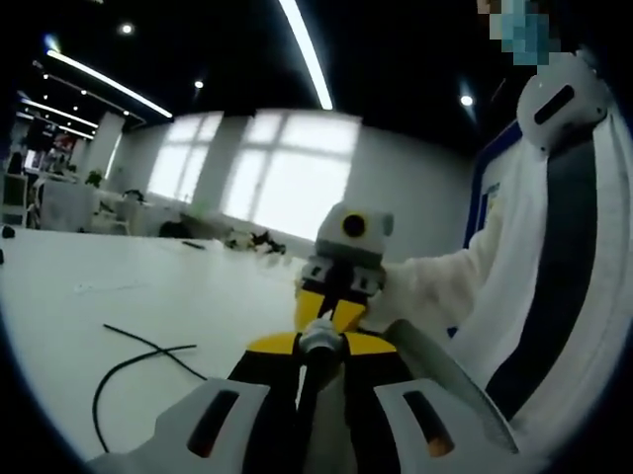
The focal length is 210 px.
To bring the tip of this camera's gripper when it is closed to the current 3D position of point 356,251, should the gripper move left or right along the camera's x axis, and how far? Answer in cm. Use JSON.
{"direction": "right", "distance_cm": 3.7}

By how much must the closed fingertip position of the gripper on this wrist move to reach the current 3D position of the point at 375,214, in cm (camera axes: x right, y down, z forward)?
(5.9, -8.5, 11.1)

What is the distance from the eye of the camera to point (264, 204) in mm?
2709

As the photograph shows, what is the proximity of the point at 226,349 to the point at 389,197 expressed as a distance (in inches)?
92.86

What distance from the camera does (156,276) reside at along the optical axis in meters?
0.594

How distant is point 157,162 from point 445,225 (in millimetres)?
5116

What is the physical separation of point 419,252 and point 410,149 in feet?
4.258

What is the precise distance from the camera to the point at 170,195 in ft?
9.950

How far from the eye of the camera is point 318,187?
2571 millimetres

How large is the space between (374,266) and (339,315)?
3.79 inches

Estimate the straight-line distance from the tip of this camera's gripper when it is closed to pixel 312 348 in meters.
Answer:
0.025

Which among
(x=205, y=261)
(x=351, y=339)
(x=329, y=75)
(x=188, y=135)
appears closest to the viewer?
(x=351, y=339)

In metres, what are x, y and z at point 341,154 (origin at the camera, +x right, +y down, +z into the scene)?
(0.288, -1.072, 2.520)

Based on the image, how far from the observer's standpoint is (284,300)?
2.761ft

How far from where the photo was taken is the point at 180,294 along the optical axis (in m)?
0.551

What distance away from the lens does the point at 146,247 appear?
2.695ft

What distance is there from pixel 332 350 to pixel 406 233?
2462 millimetres

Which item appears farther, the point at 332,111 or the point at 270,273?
the point at 332,111

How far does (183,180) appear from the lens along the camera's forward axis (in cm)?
297.9

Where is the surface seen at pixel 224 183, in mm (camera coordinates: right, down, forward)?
(-1416, -824, 2825)

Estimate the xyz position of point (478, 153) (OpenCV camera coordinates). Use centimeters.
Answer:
(218.7, -116.9, 209.0)

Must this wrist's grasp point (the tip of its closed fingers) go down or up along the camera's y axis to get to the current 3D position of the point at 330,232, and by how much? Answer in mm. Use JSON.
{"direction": "up", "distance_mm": 65}

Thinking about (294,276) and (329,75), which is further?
(329,75)

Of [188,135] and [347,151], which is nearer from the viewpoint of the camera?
[347,151]

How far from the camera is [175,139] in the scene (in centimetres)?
306.2

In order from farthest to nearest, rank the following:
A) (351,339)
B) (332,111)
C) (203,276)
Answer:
(332,111) > (203,276) > (351,339)

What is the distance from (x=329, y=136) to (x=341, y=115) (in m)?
0.390
